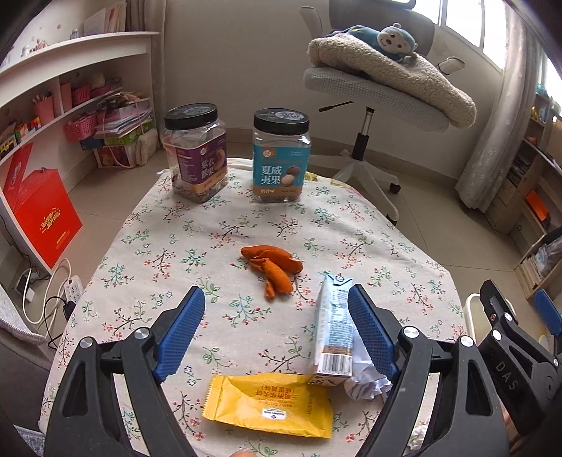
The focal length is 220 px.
Depth estimate for the floral cloth at (169, 246), please.
[1] 14 cm
[2] 31 cm
[2] 31 cm
Depth estimate for the pale blue carton at (334, 334), please.
[1] 72 cm
[2] 18 cm
[3] 36 cm
[2] 18 cm
Depth estimate for the yellow wrapper at (270, 404), please.
[1] 29 cm
[2] 17 cm
[2] 17 cm
Depth estimate for the surface at (238, 374), please.
[1] 10 cm
[2] 20 cm
[2] 20 cm
